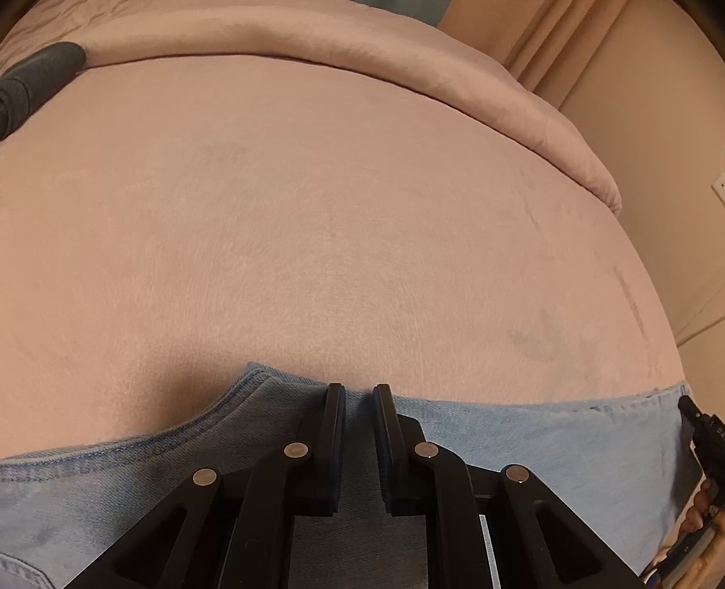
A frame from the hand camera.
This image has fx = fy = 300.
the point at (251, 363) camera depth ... 4 in
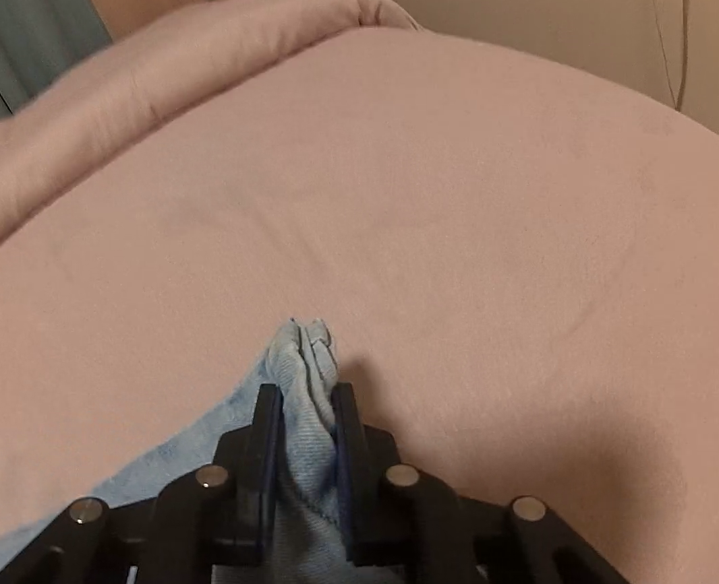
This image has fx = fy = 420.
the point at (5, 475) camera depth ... 7 in
